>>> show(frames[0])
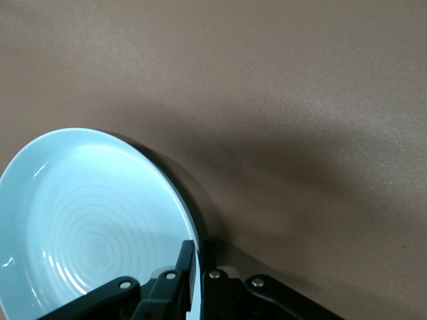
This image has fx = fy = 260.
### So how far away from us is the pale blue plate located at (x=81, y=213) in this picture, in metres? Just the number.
0.179

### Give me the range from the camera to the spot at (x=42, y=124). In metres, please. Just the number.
0.203

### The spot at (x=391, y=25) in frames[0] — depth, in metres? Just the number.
0.124

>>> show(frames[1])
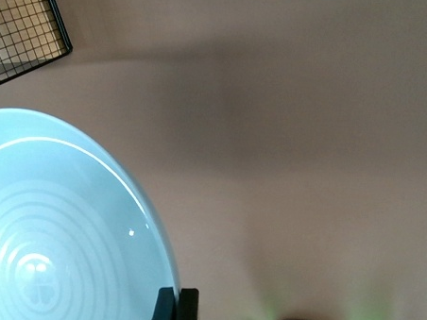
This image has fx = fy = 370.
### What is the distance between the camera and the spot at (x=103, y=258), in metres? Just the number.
0.164

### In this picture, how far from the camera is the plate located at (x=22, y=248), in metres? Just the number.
0.176

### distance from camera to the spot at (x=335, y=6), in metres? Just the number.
0.367

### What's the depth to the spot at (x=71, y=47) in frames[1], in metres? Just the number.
0.519

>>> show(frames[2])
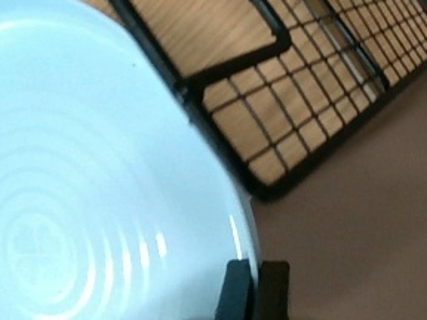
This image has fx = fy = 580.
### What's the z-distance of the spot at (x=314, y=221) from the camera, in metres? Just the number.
0.405

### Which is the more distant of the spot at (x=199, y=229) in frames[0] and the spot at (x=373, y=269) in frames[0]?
spot at (x=199, y=229) in frames[0]

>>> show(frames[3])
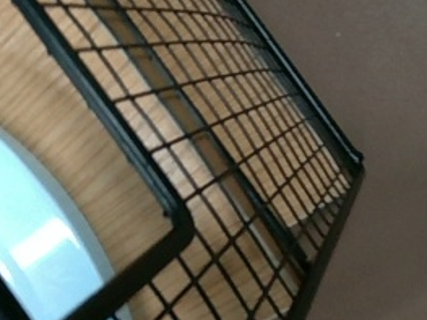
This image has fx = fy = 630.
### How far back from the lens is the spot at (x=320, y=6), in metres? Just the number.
0.292

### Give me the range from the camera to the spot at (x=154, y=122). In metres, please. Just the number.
0.145

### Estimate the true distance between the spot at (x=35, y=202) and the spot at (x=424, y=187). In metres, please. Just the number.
0.197

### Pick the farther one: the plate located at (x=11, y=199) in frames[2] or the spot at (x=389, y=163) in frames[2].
spot at (x=389, y=163) in frames[2]

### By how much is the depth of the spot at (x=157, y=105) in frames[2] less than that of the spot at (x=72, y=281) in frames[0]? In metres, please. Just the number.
0.028

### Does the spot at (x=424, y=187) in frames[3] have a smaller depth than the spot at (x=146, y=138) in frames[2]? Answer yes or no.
no

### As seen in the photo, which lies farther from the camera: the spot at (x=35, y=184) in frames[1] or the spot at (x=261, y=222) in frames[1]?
spot at (x=261, y=222) in frames[1]

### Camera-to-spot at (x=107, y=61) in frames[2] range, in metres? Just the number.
0.158

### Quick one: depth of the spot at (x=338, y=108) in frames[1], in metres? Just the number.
0.419

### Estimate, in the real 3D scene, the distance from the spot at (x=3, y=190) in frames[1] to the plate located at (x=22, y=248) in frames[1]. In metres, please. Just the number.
0.030

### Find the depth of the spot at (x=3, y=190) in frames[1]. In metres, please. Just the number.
0.172

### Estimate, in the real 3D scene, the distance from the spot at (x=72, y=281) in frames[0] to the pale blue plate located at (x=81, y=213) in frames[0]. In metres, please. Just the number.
0.051

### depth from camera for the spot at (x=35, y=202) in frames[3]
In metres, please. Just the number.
0.153

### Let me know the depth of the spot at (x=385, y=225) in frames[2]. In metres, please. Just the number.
0.376

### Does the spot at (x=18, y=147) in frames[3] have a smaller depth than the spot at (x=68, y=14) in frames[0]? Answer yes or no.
yes

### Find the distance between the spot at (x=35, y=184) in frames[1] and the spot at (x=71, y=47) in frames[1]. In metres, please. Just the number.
0.410

